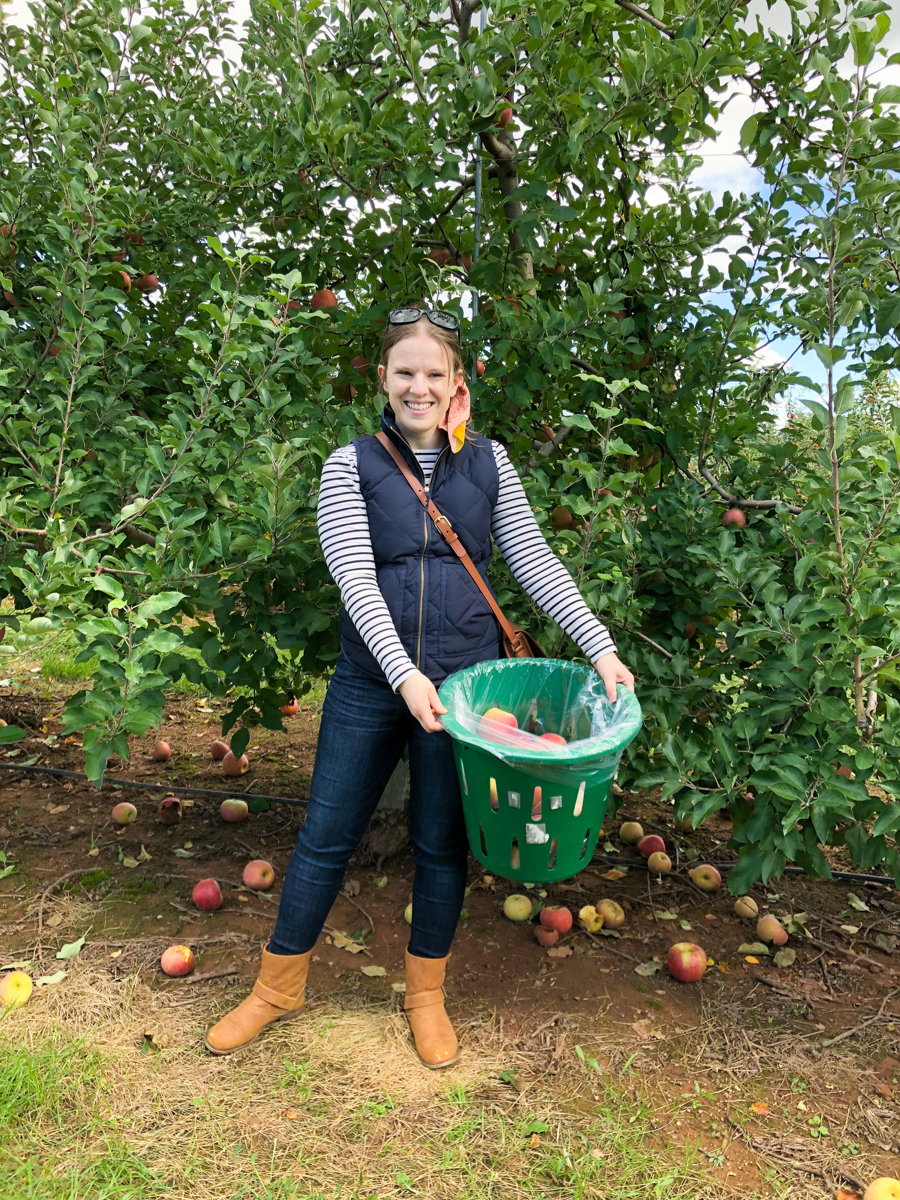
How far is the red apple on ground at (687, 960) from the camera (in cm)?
233.8
